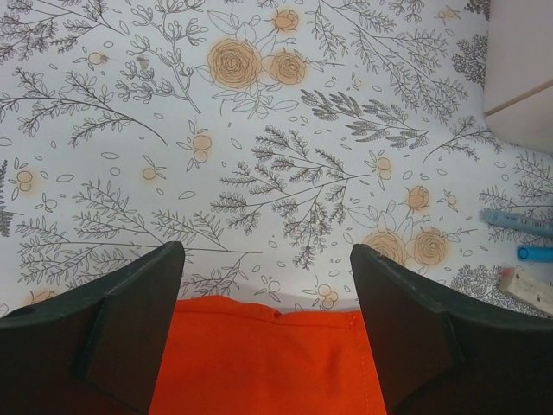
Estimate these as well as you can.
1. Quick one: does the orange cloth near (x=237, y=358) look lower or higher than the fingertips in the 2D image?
Lower.
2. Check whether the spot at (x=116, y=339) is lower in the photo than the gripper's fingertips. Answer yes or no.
Yes.
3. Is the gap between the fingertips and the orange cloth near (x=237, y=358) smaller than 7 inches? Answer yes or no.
Yes.
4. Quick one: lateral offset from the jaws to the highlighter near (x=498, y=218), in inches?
Right: 7.1 inches.
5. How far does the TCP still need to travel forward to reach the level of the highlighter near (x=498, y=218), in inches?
About 3.3 inches.
